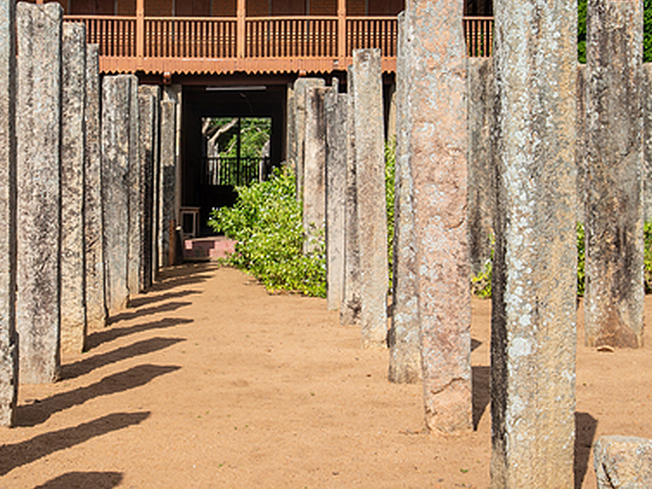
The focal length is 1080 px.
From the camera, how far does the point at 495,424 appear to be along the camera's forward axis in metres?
5.04

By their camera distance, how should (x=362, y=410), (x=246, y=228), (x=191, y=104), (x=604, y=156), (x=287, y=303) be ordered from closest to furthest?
(x=362, y=410)
(x=604, y=156)
(x=287, y=303)
(x=246, y=228)
(x=191, y=104)

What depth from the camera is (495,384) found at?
5.02 m

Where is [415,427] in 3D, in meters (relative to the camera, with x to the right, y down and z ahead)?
(0.56, 1.17, 7.04)

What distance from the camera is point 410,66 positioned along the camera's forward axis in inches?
280

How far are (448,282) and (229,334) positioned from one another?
514 centimetres

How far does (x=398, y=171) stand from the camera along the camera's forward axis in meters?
8.53

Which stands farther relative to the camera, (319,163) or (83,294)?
(319,163)

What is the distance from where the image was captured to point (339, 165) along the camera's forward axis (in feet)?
38.2

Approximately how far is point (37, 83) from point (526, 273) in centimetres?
475

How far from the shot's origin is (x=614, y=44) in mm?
9521

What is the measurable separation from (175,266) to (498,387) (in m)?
16.0

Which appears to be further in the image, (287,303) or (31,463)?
(287,303)

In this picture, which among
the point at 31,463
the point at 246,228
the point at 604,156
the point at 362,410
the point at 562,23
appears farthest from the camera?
the point at 246,228

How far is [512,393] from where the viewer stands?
15.9 ft

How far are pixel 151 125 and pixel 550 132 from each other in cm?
1247

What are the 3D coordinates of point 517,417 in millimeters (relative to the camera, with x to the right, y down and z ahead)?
(830, 751, 4855)

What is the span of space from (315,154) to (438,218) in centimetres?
776

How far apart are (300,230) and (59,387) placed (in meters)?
7.92

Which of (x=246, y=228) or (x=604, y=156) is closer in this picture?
(x=604, y=156)

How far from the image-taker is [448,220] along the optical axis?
666 centimetres

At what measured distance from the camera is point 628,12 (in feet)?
31.1

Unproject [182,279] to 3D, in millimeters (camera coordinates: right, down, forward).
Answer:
(-2368, 568, 17694)
